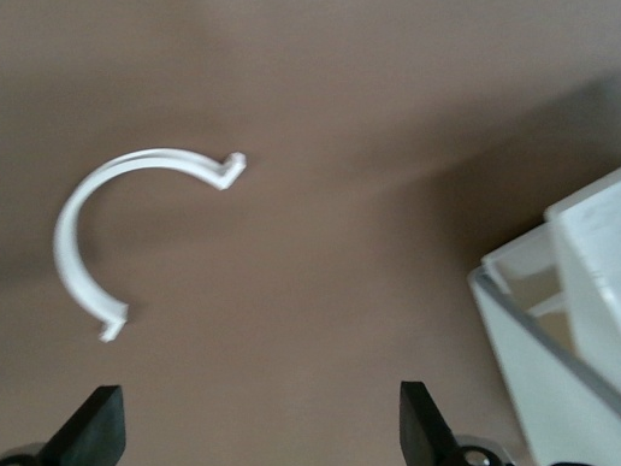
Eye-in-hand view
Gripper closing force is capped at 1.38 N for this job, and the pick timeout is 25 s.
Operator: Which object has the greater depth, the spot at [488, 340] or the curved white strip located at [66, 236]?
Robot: The spot at [488, 340].
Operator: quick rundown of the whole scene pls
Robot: A white C-shaped piece lies on its own at the left on a brown surface. Some white box-like parts with a grey edge are cut off by the frame at the right, with a dark shadow next to them. Two black gripper fingers show at the bottom.
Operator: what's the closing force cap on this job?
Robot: The closing force is capped at 1.38 N.
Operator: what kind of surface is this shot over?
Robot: A plain, smooth brown surface.
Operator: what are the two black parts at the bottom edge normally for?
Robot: They look like gripper fingers, which are used to grasp and hold objects.
